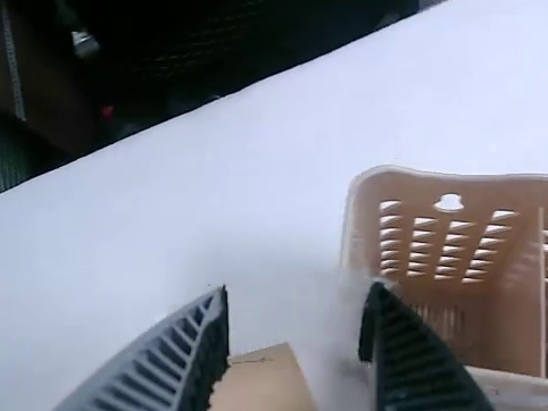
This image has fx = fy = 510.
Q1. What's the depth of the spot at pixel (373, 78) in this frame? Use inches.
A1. The spot at pixel (373, 78) sits about 16.3 in away.

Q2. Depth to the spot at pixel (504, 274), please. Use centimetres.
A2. I'd say 29.0 cm.

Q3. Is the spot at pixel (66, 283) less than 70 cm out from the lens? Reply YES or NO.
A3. YES

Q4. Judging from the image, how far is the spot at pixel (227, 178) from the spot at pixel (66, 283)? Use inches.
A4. roughly 5.9 in

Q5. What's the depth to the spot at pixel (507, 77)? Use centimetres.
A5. 39.1 cm, roughly.

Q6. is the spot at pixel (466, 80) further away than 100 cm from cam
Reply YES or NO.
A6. NO

